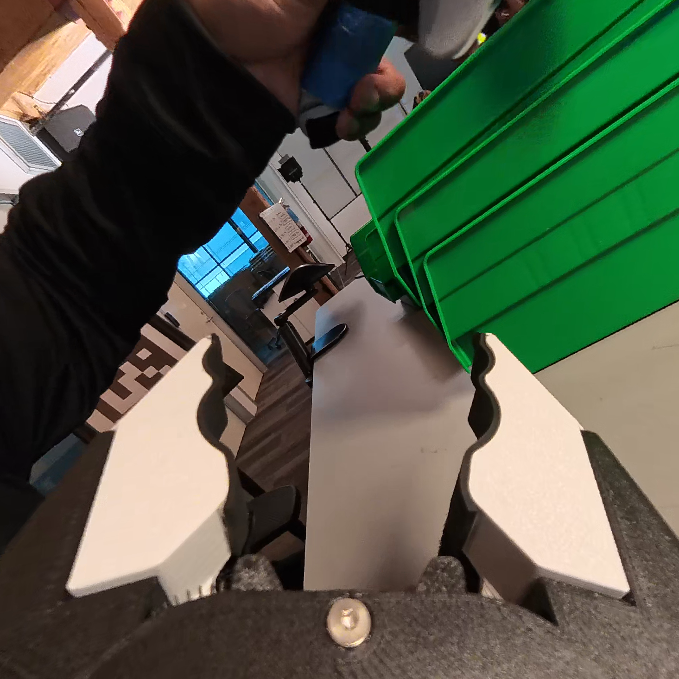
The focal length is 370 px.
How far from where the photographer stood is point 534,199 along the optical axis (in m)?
0.170

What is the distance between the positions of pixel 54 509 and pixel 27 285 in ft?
0.952

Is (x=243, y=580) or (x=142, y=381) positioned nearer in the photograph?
(x=243, y=580)

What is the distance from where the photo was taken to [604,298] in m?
0.192

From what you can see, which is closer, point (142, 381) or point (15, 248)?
point (15, 248)

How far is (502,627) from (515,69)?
0.186 meters

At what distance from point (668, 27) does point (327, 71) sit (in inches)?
5.57

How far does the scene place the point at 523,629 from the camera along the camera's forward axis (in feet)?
0.153

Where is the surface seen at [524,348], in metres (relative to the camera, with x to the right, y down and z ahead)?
(0.106, 0.006, 0.209)

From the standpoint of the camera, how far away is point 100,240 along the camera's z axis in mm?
262

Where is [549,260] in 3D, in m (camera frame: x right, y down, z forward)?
(0.103, -0.037, 0.182)

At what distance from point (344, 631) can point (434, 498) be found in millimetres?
160

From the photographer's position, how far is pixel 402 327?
420 mm

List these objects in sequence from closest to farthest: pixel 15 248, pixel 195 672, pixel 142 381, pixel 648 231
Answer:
pixel 195 672 → pixel 648 231 → pixel 15 248 → pixel 142 381

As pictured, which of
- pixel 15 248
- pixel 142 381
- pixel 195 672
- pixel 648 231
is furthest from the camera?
pixel 142 381

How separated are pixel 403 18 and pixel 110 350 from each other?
1.030 ft

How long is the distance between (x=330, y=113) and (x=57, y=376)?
0.279 meters

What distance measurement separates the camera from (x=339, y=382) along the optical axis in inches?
16.14

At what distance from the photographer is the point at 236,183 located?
0.241m

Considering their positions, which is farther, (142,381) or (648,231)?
(142,381)

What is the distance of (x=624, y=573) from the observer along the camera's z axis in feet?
0.186

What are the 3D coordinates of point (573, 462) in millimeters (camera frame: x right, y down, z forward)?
(51, 27, 77)

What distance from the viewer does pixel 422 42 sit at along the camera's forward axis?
0.163 meters
